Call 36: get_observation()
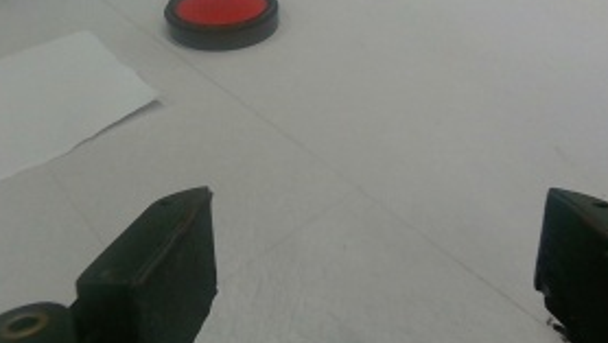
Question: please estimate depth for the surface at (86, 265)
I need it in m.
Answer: 0.176 metres

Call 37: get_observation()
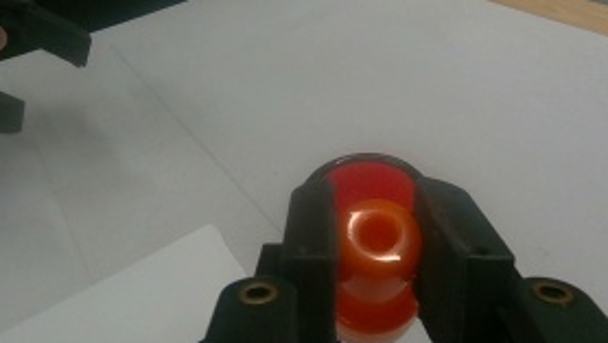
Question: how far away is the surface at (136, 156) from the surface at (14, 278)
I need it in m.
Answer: 0.104 metres

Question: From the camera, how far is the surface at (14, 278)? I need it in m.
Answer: 0.255 metres

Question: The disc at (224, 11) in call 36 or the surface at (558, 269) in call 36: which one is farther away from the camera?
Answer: The disc at (224, 11) in call 36

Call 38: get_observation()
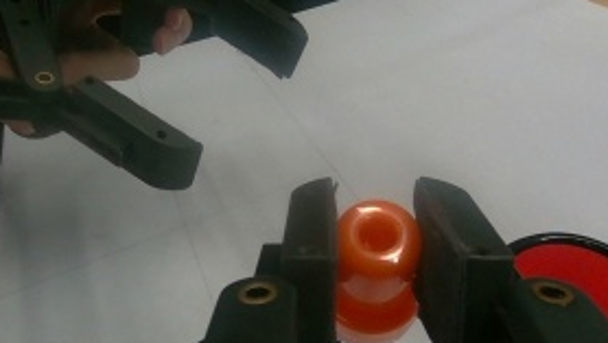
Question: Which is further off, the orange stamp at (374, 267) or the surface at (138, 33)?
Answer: The surface at (138, 33)

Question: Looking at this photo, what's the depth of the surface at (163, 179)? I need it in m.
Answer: 0.143 metres

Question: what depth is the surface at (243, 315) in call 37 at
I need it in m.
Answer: 0.064 metres

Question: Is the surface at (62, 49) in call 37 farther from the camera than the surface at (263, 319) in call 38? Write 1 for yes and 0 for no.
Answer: 1

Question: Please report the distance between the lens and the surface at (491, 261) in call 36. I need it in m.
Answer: 0.171 metres

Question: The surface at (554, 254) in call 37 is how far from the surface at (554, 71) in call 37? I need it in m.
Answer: 0.173 metres

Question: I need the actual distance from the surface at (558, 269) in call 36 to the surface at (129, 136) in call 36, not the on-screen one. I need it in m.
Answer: 0.196 metres

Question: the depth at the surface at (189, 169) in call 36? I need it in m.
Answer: 0.212 metres

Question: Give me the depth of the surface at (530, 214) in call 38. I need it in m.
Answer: 0.235 metres

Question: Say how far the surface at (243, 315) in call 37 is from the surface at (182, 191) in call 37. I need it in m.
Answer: 0.234 metres

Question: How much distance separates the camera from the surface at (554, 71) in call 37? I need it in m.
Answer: 0.329 metres

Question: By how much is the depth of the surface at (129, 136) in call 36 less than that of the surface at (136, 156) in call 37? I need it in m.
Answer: 0.095 metres

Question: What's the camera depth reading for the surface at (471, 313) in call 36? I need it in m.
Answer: 0.156 metres

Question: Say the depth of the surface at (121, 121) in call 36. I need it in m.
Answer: 0.239 metres

